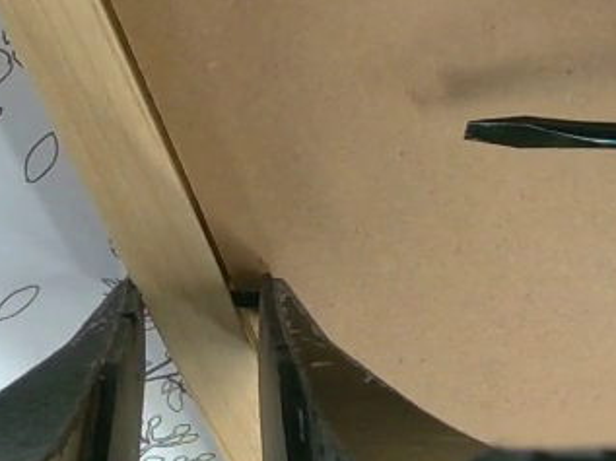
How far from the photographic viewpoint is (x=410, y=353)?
169 mm

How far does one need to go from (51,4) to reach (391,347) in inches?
3.92

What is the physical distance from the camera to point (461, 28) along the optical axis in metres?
0.137

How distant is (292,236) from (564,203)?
55mm

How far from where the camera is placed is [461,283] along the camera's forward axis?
163 millimetres

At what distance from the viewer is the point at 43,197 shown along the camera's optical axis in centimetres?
13.9

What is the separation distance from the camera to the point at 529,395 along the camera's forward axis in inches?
7.16

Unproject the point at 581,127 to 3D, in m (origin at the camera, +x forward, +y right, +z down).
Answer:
(0.132, 0.045, -0.017)

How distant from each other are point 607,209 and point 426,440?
0.101 meters

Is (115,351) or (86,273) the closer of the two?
(115,351)

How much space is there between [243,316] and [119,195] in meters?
0.035

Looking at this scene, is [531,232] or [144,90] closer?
[144,90]

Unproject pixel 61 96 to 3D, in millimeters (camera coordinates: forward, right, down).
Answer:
(116, -39, -21)

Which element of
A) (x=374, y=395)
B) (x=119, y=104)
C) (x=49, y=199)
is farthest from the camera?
(x=49, y=199)

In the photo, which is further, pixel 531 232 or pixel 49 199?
pixel 531 232

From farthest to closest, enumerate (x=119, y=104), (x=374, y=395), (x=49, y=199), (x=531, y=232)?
(x=531, y=232)
(x=49, y=199)
(x=119, y=104)
(x=374, y=395)

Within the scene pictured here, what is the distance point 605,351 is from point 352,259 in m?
0.066

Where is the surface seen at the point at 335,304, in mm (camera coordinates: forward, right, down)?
(159, 5, 15)

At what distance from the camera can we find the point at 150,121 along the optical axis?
12.1 cm

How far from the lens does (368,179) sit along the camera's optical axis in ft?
0.484

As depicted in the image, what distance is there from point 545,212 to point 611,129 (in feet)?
0.100

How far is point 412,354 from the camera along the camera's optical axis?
16.9 cm

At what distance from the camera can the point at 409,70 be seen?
5.48 inches
